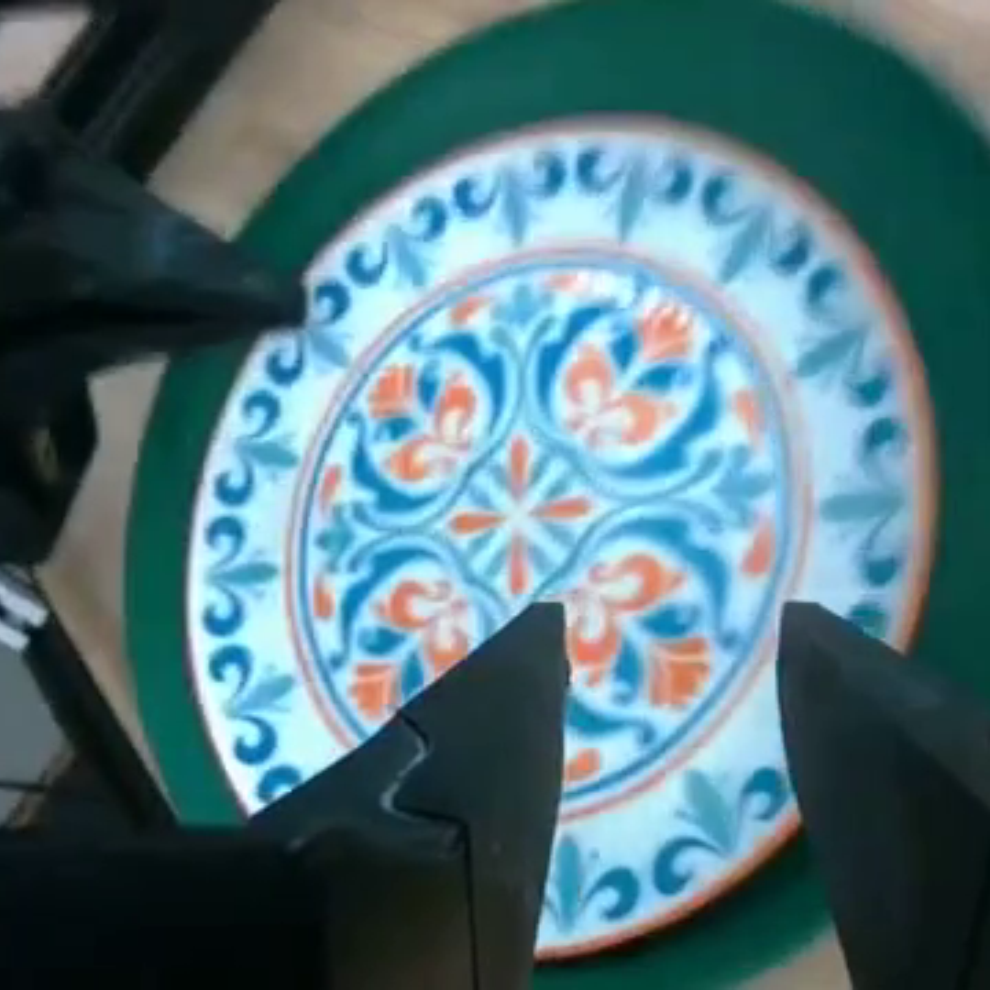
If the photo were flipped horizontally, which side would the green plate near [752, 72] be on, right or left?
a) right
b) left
b
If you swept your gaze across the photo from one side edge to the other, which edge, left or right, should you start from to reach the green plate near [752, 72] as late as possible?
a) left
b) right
a
